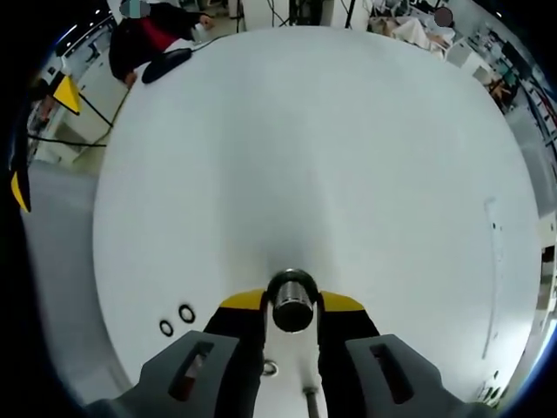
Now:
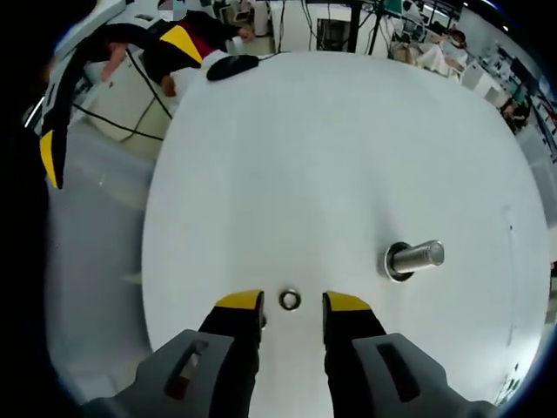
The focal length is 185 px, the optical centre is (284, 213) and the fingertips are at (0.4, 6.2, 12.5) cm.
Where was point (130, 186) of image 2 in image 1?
[79, 205]
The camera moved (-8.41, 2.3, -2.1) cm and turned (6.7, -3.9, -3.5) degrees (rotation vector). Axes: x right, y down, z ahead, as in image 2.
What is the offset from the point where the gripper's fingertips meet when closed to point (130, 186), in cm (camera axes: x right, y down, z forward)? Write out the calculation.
In image 1: (79, 205)
Lens distortion: too large to triangulate
Depth by eye ≈ 18.2 cm
Right of the camera ≈ -20.7 cm
Down from the camera ≈ -3.5 cm
From the fingertips = (right, down, depth) - fingertips = (-20.7, -3.5, 18.2) - (0.4, 6.2, 12.5) = (-21.1, -9.7, 5.7) cm
Is that point where the fingertips would close? no
